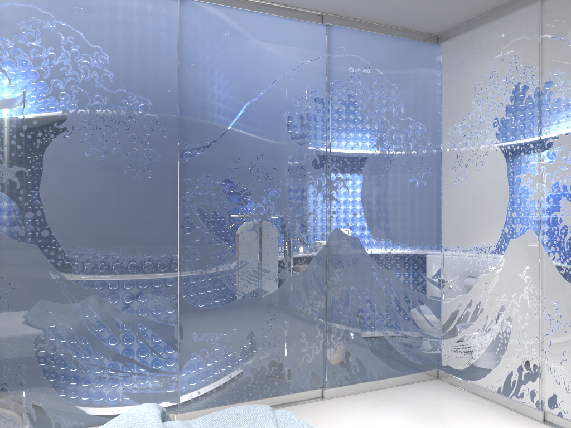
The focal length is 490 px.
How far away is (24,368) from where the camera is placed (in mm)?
2748

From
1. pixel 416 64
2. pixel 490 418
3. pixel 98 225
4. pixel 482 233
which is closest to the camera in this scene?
pixel 98 225

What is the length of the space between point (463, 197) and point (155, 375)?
2509mm

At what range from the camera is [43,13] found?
2788mm

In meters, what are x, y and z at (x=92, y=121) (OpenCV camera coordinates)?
(-1.13, -0.54, 2.90)

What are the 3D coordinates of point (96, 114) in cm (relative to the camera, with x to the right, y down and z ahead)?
(-111, -59, 291)

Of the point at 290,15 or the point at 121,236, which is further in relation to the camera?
the point at 290,15

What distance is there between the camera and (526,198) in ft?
10.6

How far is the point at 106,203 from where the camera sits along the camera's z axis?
293cm

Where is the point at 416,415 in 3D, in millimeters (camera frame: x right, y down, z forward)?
(857, 1321, 3242)

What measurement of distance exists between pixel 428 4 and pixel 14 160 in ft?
9.17

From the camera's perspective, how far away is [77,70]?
287cm

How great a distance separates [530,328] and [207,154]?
7.77ft

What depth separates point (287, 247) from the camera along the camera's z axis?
3418mm

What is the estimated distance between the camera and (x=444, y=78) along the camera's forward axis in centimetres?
390

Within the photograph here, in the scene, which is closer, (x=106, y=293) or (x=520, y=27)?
(x=106, y=293)

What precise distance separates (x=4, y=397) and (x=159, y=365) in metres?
0.84

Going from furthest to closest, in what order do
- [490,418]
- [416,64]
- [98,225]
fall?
[416,64]
[490,418]
[98,225]

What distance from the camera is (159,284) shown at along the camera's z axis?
307 centimetres

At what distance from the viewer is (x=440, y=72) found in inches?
157

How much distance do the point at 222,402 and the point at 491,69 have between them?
2931 millimetres

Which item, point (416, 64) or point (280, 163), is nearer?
point (280, 163)

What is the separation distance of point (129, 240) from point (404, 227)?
204 cm
